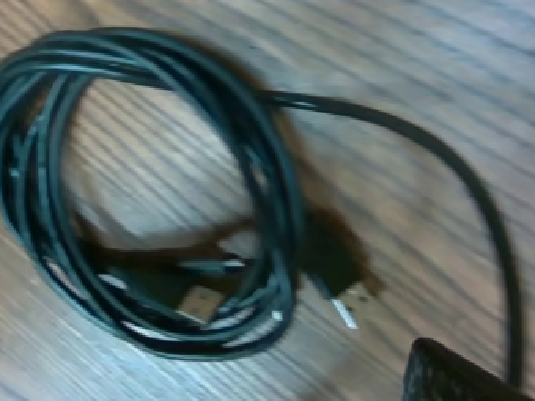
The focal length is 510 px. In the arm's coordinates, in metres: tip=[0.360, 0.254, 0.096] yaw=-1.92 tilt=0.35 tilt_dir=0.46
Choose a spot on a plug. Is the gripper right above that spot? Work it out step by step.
Plug: at (331, 255)
Going straight down, the gripper lands at: (257, 235)
Error right in the picture ~ 0.025 m
Error up in the picture ~ -0.010 m
Picture right, in the arm's axes = (cos(yaw), sin(yaw)) = (cos(-1.92), sin(-1.92)) = (-0.342, -0.940)
Picture up, in the arm's axes = (-sin(yaw), cos(yaw)) = (0.940, -0.342)
Move = error right * picture right + error up * picture up = 0.025 * (-0.342, -0.940) + (-0.010) * (0.940, -0.342) = (-0.018, -0.020) m
New position = tip + move = (0.360, 0.254) + (-0.018, -0.020) = (0.342, 0.234) m
Distance to move = sqrt((-0.018)**2 + (-0.020)**2) = 0.027 m
Lined up (within 0.02 m)? 0.027 >= 0.02, so no
